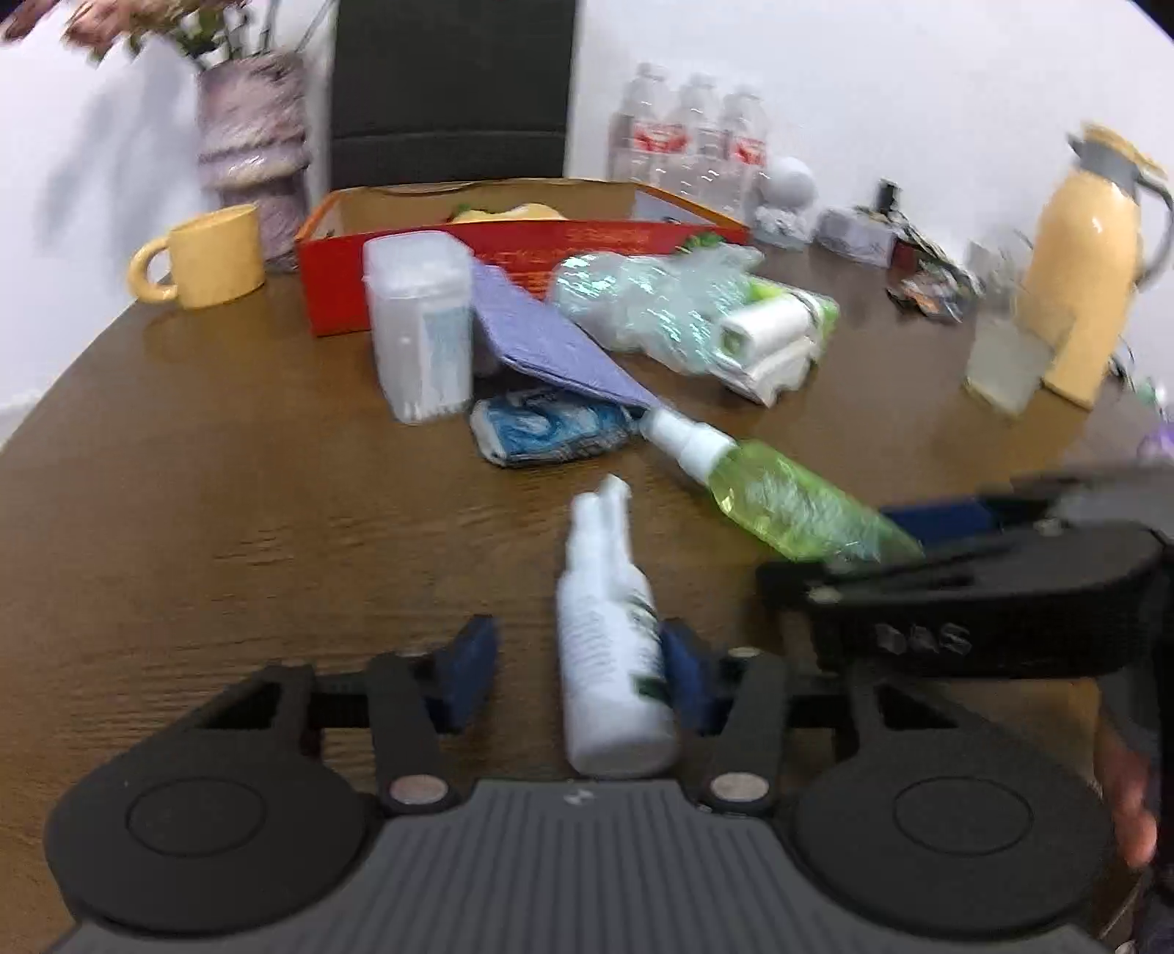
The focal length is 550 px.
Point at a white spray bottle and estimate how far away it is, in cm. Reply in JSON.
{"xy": [617, 717], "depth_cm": 11.8}
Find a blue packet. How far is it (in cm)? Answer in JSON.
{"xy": [544, 425], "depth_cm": 24.1}
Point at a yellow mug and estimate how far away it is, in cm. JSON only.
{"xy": [218, 263], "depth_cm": 36.7}
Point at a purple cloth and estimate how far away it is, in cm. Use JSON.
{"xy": [532, 336], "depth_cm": 23.8}
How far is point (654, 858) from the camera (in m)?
0.048
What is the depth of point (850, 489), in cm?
24.7
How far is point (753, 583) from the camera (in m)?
0.196
